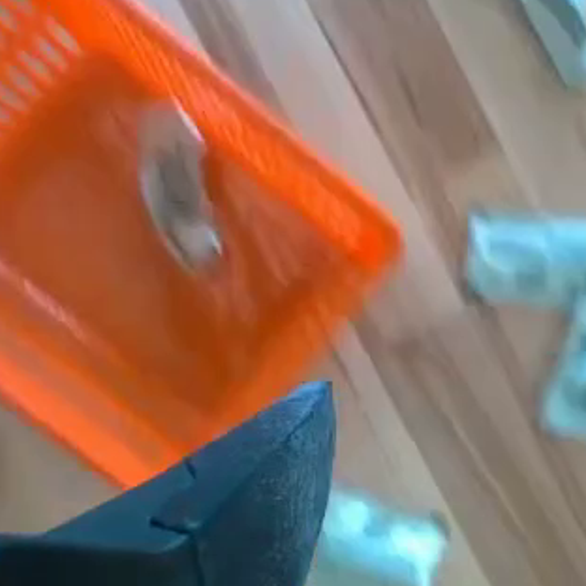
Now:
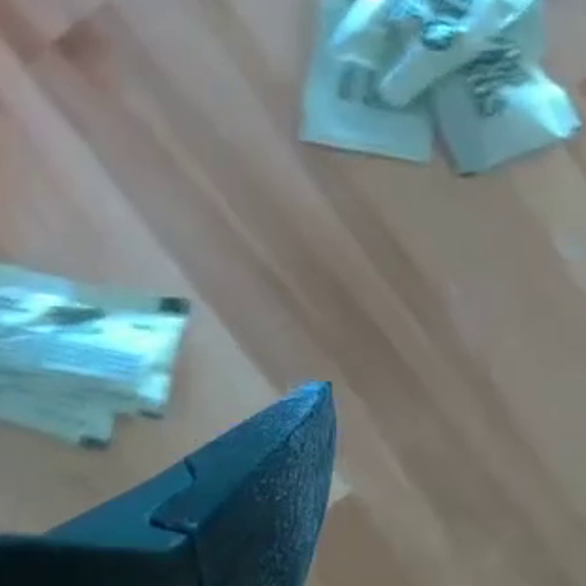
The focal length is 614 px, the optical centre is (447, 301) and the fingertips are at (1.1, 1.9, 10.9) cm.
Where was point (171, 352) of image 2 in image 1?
[436, 564]
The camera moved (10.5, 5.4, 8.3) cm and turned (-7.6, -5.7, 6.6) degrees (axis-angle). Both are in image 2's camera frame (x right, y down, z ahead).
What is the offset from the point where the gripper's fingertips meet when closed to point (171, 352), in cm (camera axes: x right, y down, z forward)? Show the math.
Same point in image 1: (436, 564)
Lens distortion: small
With the camera's turn undone = (436, 564) rotated by (7.6, 5.7, -6.6) degrees = (521, 470)
Parallax in x = 521 - 171 = 350 px
Pixels from centre = 521 - 447 = 74 px
Depth = (focal length * move right - pixels from centre * move ahead) / parallax = (614 * 10.5 - 74 * 8.3) / 350 = (6447 - 614.2) / 350 = 5832.8 / 350 = 16.7 cm
Right of the camera = (x - centre x) * depth / focal length = (171 - 447) * 16.7 / 614 = -7.5 cm
Down from the camera = (y - centre y) * depth / focal length = (352 - 301) * 16.7 / 614 = 1.4 cm
Offset = (right, down, depth) - fingertips = (-7.5, 1.4, 16.7) - (1.1, 1.9, 10.9) = (-8.6, -0.5, 5.8) cm
If I closed now, would that point be between the fingertips? no
